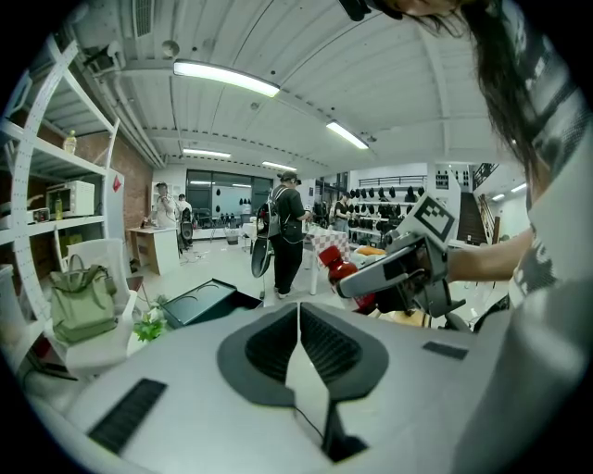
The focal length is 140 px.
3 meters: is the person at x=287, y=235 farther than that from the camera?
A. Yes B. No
B. No
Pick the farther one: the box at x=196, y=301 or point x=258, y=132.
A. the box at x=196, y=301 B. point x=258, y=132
B. point x=258, y=132
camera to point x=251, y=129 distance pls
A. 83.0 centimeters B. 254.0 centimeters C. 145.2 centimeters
B. 254.0 centimeters
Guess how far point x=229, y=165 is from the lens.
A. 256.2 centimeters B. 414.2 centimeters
B. 414.2 centimeters
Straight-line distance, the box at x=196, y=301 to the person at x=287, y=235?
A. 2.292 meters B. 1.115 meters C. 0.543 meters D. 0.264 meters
B. 1.115 meters
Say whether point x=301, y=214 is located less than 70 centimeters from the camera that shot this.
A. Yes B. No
B. No
